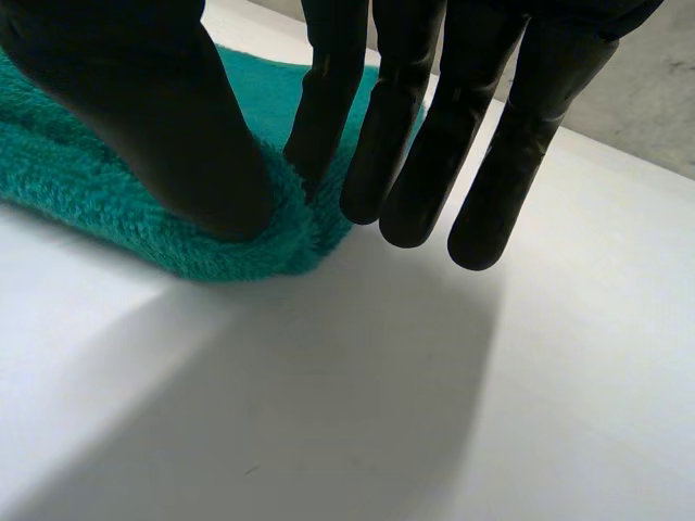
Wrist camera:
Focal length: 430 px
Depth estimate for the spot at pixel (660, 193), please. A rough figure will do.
Looks like 18 inches.
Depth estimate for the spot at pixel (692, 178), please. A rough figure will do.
Looks like 21 inches.
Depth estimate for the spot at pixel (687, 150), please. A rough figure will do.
Looks like 21 inches.
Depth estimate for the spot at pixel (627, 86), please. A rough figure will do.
Looks like 21 inches.
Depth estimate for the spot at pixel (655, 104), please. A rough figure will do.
Looks like 21 inches.
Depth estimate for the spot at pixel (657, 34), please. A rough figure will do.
Looks like 19 inches.
